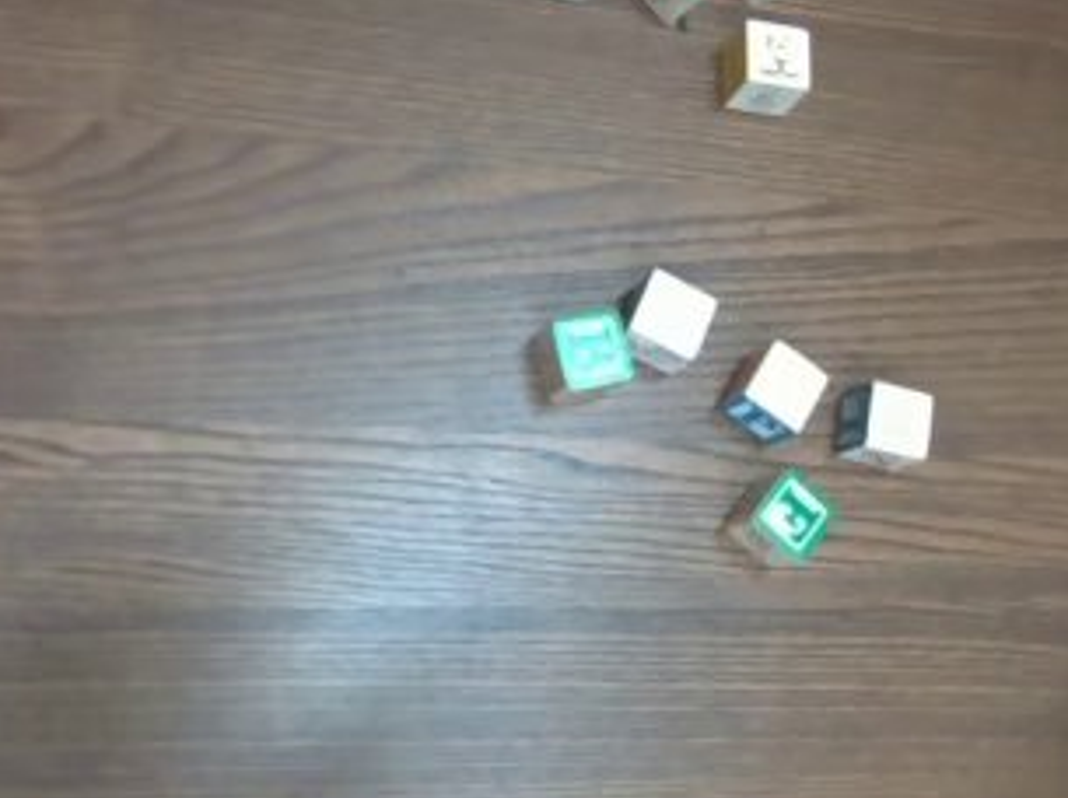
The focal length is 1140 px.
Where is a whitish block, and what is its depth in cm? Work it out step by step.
Position in the image: (667, 306)
Edge pixels: (641, 361), (685, 282)
Apparent size = √((685 − 641)² + (361 − 282)²) = 90 px
True size ≈ 3.8 cm
Depth = focal length × true size ÷ apparent size = 1140 × 3.8 ÷ 90 = 48.1 cm
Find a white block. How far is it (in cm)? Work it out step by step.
Position in the image: (761, 61)
Edge pixels: (766, 22), (766, 113)
Apparent size = 113 − 22 = 91 px
True size ≈ 3.9 cm
Depth = focal length × true size ÷ apparent size = 1140 × 3.9 ÷ 91 = 48.9 cm
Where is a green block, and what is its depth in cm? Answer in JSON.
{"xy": [590, 334], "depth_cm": 46.3}
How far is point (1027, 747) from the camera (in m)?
0.532
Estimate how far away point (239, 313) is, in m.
0.453
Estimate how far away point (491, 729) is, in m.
0.460
